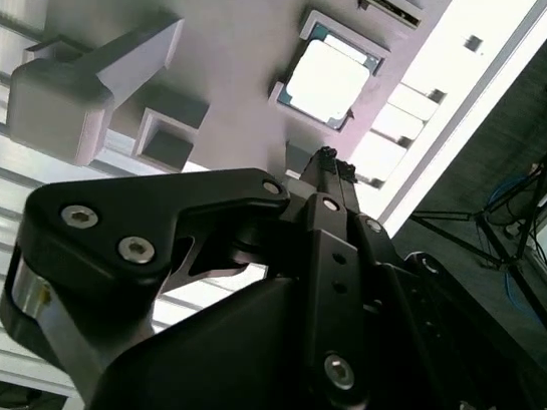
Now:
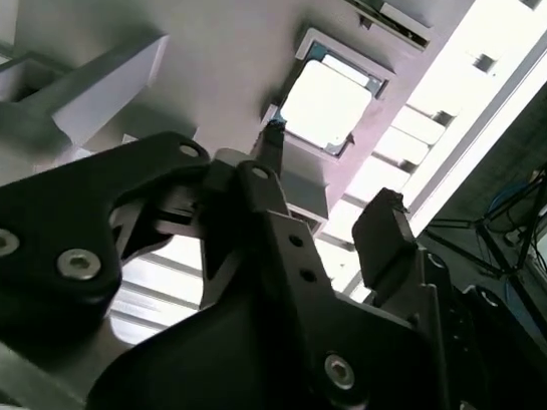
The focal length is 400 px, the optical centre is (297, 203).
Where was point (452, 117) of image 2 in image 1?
[444, 94]
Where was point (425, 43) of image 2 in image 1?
[416, 22]
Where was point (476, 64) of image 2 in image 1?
[466, 45]
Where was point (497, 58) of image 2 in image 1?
[484, 38]
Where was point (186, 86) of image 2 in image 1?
[200, 66]
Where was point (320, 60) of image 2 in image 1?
[322, 40]
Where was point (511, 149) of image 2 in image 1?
[510, 143]
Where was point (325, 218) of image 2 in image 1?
hidden
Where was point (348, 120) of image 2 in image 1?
[348, 96]
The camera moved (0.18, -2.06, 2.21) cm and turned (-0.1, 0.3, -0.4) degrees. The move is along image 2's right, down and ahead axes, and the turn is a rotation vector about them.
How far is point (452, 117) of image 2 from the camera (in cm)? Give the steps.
In image 1: (444, 94)
Lens distortion: small
Corrected for the turn = (444, 94) rotated by (0.1, -0.3, 0.4) degrees = (442, 94)
Shift in y = 94 − 117 = -23 px
Pixels from centre = 94 − 203 = -109 px
Depth = (focal length × move down − pixels from centre × move ahead) / shift = (400 × (-2.06) − (-109) × 2.21) / (-23) = (-824 − (-240.89)) / (-23) = -583.11 / (-23) = 25.4 cm
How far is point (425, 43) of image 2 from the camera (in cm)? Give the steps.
In image 1: (416, 22)
Lens distortion: small
Corrected for the turn = (416, 22) rotated by (0.1, -0.3, 0.4) degrees = (415, 22)
Shift in y = 22 − 43 = -21 px
Pixels from centre = 22 − 203 = -181 px
Depth = (focal length × move down − pixels from centre × move ahead) / shift = (400 × (-2.06) − (-181) × 2.21) / (-21) = (-824 − (-400.01)) / (-21) = -423.99 / (-21) = 20.2 cm
